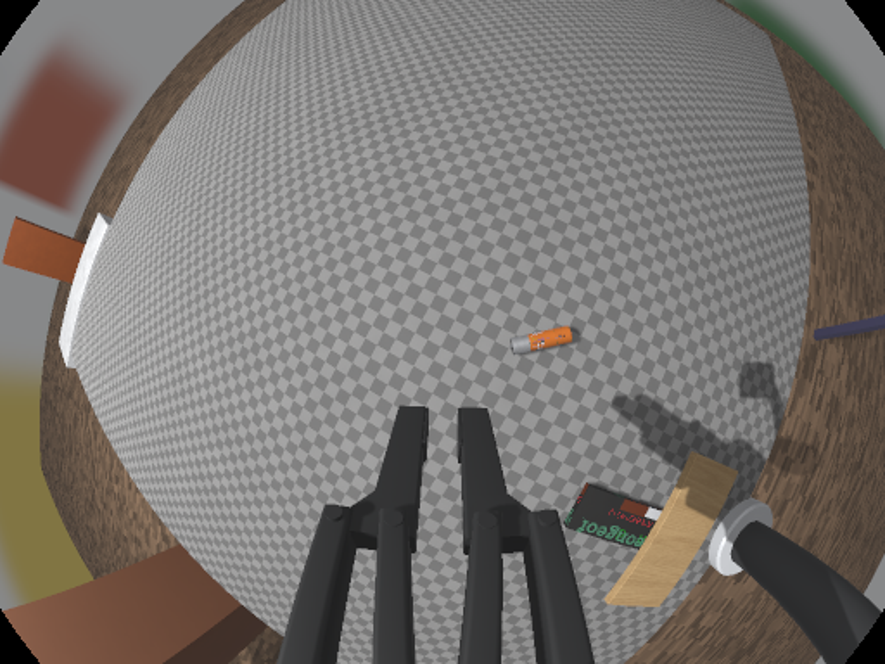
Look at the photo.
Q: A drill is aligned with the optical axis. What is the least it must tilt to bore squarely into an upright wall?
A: about 79 degrees
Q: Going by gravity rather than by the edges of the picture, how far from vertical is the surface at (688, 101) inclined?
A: about 90 degrees
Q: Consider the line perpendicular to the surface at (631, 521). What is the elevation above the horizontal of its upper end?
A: about 90 degrees
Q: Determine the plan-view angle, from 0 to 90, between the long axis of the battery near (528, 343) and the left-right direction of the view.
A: about 11 degrees
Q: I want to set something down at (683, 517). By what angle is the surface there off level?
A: about 8 degrees
